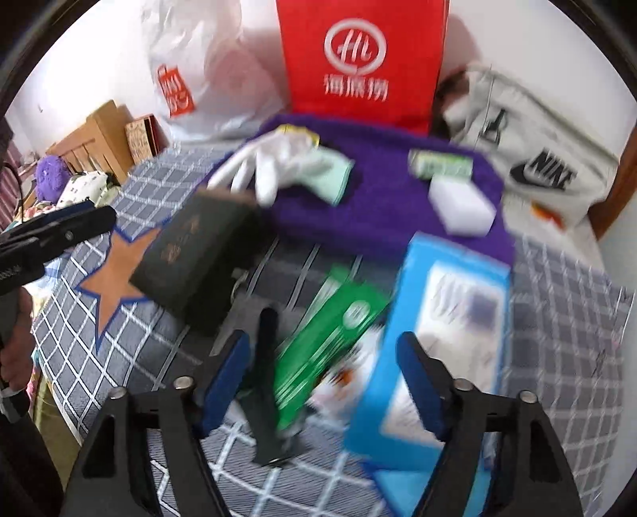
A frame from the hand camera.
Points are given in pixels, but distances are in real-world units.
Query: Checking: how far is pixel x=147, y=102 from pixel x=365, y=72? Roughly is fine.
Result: ~69cm
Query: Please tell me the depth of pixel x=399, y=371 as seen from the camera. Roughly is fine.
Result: ~13cm
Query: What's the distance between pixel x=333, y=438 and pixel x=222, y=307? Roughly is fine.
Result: ~14cm
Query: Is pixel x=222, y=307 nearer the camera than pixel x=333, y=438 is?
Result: no
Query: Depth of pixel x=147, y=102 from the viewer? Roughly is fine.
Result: ~47cm
